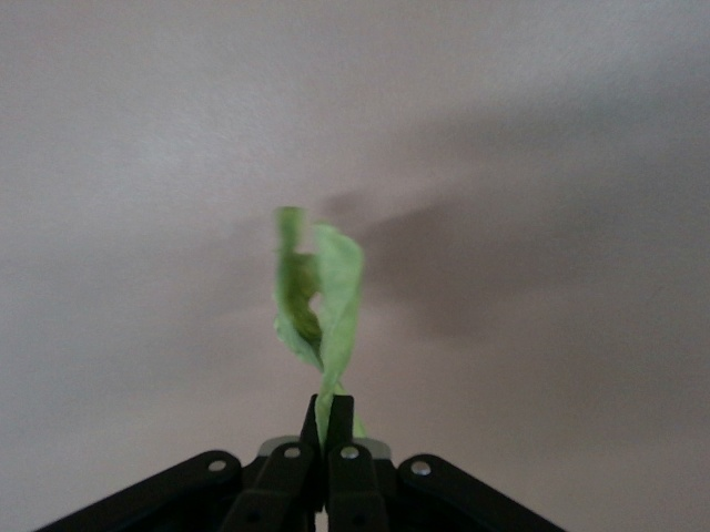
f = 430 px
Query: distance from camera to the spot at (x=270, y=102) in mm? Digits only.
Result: 276
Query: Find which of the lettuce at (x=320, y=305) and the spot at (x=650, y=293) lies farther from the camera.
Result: spot at (x=650, y=293)
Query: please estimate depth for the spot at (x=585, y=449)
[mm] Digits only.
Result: 347
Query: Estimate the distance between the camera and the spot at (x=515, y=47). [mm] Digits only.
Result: 263
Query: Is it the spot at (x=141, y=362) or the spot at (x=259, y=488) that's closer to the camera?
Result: spot at (x=259, y=488)
